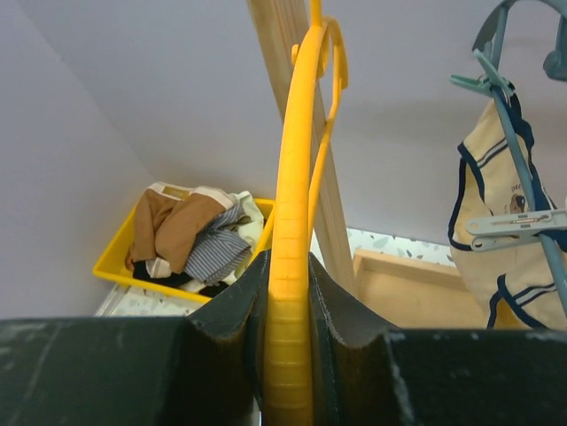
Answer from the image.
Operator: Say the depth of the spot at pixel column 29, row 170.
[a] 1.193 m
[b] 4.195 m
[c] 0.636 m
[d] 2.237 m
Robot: c
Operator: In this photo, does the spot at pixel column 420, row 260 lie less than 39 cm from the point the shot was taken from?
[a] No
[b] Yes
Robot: a
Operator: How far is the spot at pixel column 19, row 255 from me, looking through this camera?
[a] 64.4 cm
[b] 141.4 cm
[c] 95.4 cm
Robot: a
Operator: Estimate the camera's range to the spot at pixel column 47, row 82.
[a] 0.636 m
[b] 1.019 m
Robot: a
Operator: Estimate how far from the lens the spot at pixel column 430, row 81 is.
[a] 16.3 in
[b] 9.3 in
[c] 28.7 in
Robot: a
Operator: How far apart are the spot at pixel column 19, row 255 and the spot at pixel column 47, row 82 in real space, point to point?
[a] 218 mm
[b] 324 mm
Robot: b
